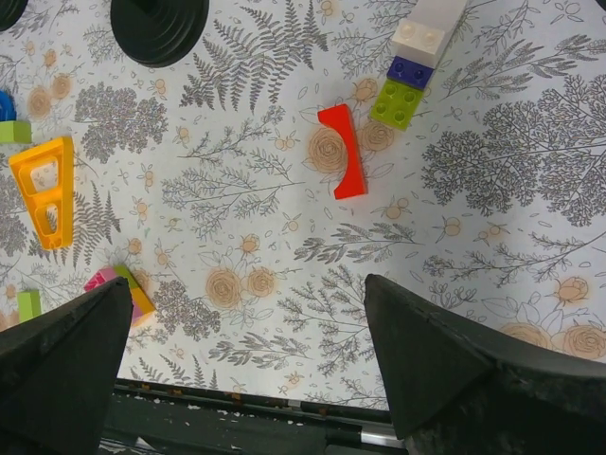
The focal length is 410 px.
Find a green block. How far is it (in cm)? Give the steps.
Position in the image: (395, 104)
Endpoints: (386, 123), (405, 85)
Size in the image = √((405 - 386)² + (123 - 85)²) = 42 px
True size ≈ 3.3 cm
Distance from the camera = focal length · true size / size in the image = 410 · 3.3 / 42 = 32.2 cm
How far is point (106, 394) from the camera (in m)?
0.123
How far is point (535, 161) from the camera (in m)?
0.304
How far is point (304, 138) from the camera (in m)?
0.372
